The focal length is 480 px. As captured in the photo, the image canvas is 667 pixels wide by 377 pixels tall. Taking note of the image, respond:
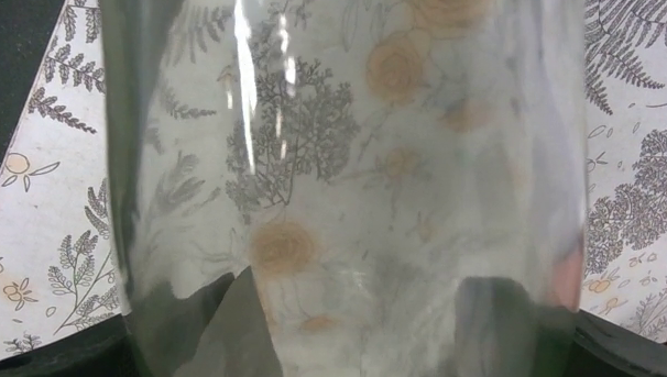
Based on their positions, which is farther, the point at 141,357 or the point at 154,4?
the point at 154,4

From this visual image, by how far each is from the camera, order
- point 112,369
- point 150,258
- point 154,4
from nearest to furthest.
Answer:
point 112,369 < point 154,4 < point 150,258

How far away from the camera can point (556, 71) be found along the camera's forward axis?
211mm

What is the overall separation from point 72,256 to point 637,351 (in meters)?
0.21

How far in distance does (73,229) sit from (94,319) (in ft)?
0.17

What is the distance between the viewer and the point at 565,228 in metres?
0.26

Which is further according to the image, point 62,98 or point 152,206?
point 152,206

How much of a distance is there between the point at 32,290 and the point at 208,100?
0.386 ft

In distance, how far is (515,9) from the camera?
19.0 cm

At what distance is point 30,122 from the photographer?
176mm

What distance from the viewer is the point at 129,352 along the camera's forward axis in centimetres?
8.5

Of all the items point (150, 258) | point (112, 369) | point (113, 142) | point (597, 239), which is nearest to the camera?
point (112, 369)

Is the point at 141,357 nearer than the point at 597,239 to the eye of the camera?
Yes

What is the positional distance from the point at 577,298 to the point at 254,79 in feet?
0.83

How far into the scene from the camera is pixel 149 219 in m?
0.20

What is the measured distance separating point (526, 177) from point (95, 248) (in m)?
0.20

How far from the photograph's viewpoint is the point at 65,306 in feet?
0.72

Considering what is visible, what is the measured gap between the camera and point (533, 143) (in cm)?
22.8

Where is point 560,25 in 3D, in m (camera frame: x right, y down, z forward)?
(0.096, -0.069, 0.198)

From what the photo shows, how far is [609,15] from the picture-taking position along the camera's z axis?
20.1 cm

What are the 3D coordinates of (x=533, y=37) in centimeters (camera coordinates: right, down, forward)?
(8.4, -6.4, 19.9)

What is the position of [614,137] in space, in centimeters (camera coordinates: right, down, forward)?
(14.5, -2.6, 23.8)

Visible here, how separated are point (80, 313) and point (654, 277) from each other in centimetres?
34.9
